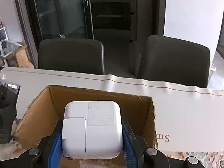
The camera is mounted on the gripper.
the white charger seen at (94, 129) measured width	0.04 m
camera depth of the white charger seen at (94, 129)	0.10 m
